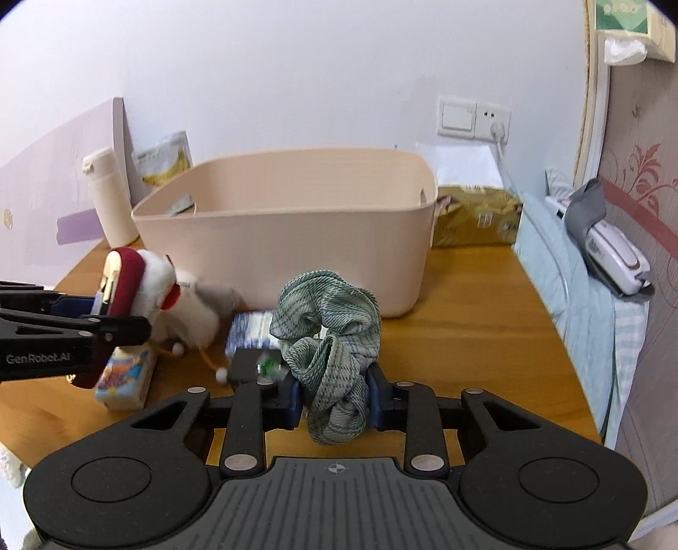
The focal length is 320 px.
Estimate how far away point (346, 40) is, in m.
0.50
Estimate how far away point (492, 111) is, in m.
0.56
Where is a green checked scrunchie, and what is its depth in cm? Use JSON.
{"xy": [330, 335], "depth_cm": 12.3}
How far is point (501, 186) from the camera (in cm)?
38.9
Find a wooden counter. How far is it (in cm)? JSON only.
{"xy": [479, 304], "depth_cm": 30.8}
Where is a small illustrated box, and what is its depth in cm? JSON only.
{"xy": [122, 376], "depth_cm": 22.5}
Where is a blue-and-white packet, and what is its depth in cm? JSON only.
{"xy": [250, 333], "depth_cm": 26.3}
